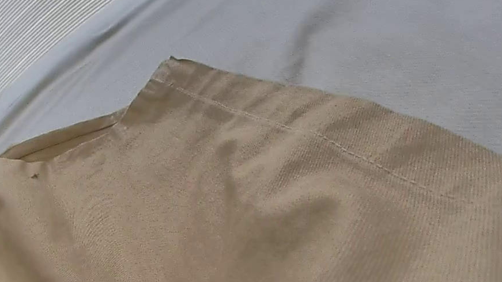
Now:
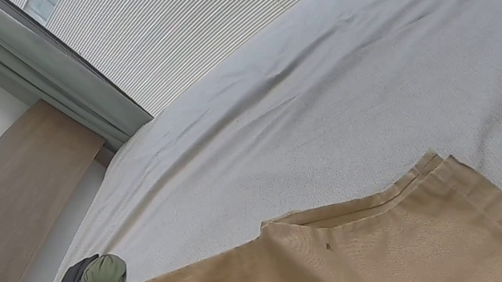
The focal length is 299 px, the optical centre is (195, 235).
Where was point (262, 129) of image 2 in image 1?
[71, 84]
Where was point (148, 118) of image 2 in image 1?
out of view
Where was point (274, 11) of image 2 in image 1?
out of view
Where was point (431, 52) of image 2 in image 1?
out of view
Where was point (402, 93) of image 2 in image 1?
[218, 18]
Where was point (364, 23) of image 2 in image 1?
out of view
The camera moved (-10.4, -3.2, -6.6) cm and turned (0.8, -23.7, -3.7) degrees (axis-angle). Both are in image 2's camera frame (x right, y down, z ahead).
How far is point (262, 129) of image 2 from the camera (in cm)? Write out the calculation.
In image 1: (71, 84)
Lens distortion: too large to triangulate
Depth by eye ≈ 46.8 cm
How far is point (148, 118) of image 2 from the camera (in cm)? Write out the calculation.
In image 1: out of view, so can't triangulate
Depth by eye ≈ 132.6 cm
